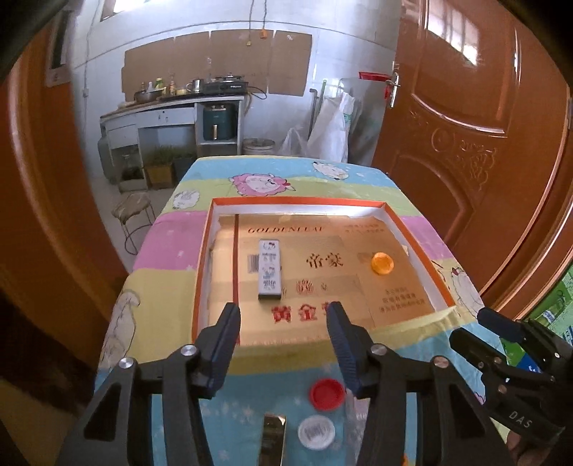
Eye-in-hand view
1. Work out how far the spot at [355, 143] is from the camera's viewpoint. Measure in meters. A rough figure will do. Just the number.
1.45
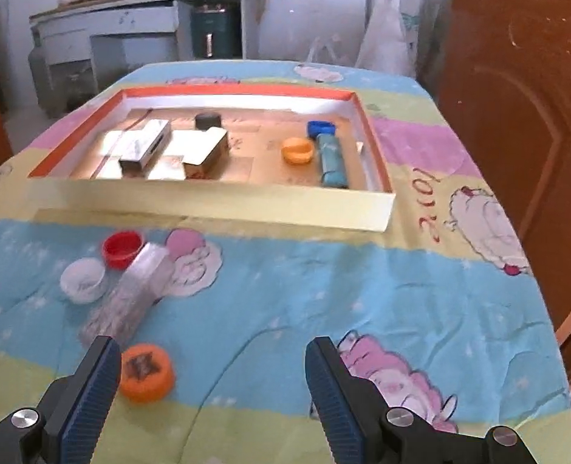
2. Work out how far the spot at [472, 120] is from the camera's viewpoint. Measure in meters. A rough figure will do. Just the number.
0.86
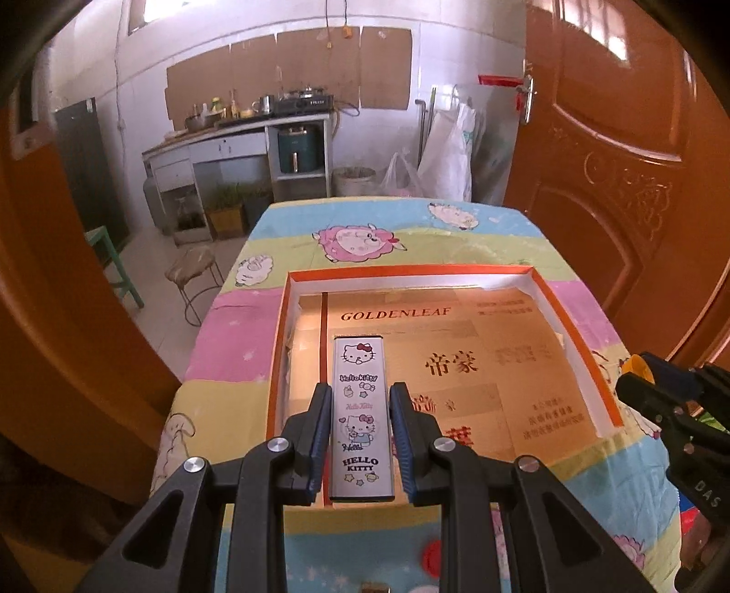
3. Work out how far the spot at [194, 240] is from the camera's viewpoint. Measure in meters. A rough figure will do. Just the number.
1.65
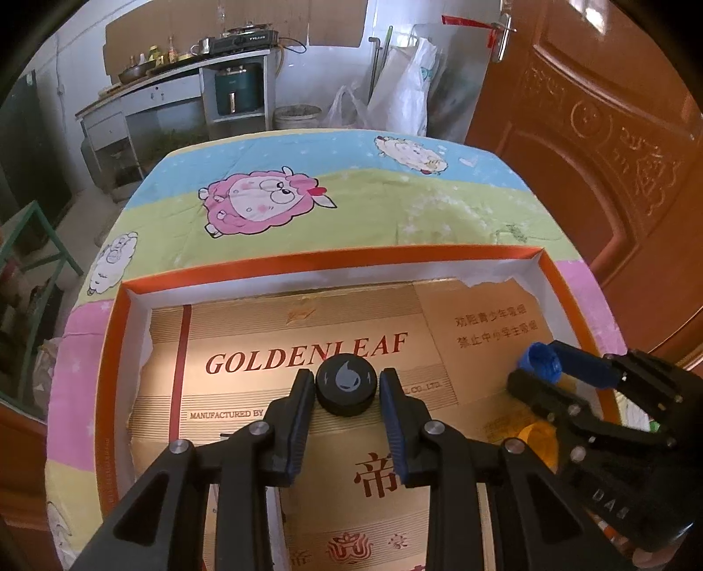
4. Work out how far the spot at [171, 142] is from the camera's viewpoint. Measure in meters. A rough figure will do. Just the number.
1.14
